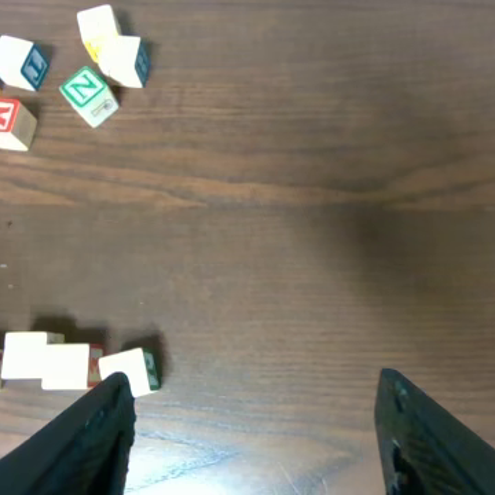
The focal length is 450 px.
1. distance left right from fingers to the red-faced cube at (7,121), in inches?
7.5 in to the left, more or less.
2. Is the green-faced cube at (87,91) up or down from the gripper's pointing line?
The gripper should go up.
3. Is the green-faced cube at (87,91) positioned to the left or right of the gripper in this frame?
Easy: left.
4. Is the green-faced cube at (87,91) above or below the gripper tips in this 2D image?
In the 2D image, the green-faced cube at (87,91) is above the gripper tips.
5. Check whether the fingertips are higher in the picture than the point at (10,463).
Yes.
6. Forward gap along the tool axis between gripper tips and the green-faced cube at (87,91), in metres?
The green-faced cube at (87,91) is 0.301 m ahead.
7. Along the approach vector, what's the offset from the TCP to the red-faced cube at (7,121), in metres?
Approx. 0.287 m.
